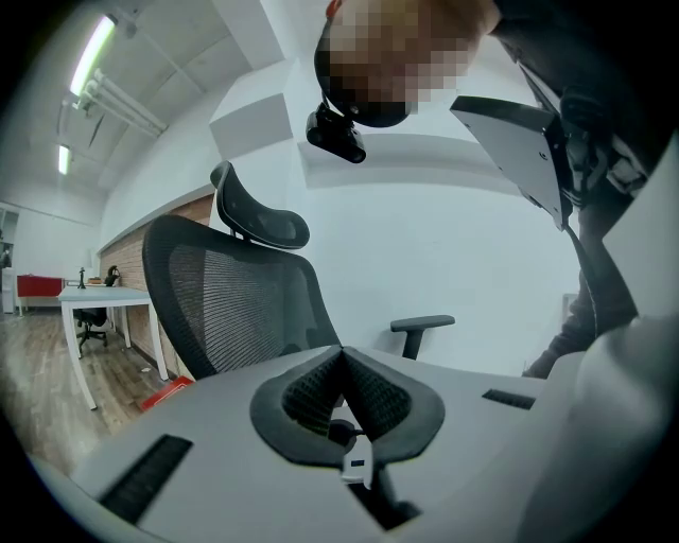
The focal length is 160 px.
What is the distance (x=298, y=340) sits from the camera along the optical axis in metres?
0.338

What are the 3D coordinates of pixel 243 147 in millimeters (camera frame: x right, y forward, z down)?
(-434, 576, -568)

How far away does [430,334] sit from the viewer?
0.584m

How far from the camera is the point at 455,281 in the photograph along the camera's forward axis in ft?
1.912

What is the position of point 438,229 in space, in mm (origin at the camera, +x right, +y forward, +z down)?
(438, 609, -172)

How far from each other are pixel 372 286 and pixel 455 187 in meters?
0.619

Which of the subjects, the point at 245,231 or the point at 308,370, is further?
the point at 245,231

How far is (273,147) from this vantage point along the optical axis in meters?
0.565

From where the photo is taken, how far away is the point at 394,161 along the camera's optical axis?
659mm

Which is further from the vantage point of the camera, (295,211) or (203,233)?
(295,211)

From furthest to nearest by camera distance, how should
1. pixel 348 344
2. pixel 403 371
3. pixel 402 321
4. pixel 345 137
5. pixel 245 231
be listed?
pixel 348 344, pixel 402 321, pixel 245 231, pixel 345 137, pixel 403 371

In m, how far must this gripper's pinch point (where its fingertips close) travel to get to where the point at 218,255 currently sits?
0.253

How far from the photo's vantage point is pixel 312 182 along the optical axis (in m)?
0.719

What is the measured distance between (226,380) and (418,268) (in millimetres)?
681

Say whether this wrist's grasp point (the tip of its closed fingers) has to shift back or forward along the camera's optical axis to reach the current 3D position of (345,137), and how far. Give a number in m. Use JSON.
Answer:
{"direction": "forward", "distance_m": 0.065}

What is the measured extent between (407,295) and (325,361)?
23.98 inches

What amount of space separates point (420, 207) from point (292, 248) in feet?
1.855

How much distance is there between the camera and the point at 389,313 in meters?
0.622

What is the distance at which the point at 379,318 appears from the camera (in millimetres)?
628

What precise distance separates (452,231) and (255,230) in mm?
737

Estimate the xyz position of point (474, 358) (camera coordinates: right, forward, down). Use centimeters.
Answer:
(62.8, 53.5, 40.8)

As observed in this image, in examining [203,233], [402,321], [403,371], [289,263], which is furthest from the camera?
[402,321]

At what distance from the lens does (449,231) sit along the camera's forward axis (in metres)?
0.600

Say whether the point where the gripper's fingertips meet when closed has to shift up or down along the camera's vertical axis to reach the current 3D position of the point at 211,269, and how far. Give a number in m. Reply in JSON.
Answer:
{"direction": "up", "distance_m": 0.053}

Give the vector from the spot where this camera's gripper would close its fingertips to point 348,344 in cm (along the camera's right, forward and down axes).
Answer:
(4.2, 53.0, 26.4)

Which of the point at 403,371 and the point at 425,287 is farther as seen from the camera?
the point at 425,287

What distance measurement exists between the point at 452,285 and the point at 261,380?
0.738 meters
